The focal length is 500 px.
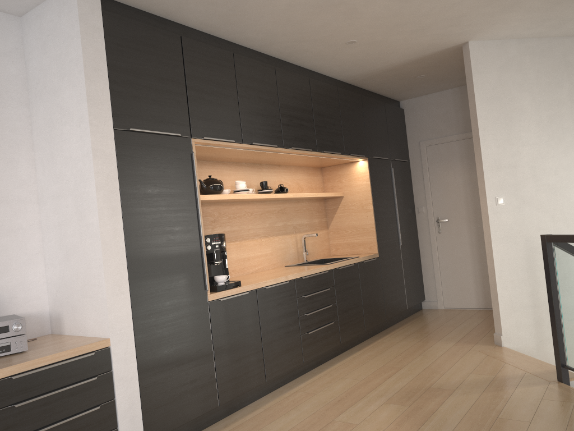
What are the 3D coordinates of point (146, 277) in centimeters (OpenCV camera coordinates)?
(-82, 36, 291)

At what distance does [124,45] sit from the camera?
2.94 m

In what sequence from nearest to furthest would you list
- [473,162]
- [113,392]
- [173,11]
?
[113,392], [173,11], [473,162]

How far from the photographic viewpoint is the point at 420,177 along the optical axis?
20.8 feet

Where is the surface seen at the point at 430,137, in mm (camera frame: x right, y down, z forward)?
(1807, -983, 6248)

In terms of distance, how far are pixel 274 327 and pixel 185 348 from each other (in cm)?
90

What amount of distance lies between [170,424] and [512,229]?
10.6 ft

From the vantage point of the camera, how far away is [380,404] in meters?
3.31

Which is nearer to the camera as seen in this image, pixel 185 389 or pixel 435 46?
pixel 185 389

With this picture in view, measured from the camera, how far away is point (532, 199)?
4436mm

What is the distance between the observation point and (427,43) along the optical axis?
4340 millimetres

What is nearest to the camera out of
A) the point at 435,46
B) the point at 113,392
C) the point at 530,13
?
the point at 113,392

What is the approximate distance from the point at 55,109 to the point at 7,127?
1.08 feet

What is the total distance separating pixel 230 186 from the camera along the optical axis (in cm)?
446

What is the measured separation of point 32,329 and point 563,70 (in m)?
4.77

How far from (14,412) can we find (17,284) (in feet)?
2.86

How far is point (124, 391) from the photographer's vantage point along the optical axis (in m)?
2.71

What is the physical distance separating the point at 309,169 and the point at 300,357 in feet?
7.38

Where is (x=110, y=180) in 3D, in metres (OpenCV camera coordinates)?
(-0.98, -0.19, 2.77)

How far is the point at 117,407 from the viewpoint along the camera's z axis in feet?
8.75

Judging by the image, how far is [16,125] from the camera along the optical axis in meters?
2.98

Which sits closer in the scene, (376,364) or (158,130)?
(158,130)

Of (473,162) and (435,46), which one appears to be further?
(473,162)
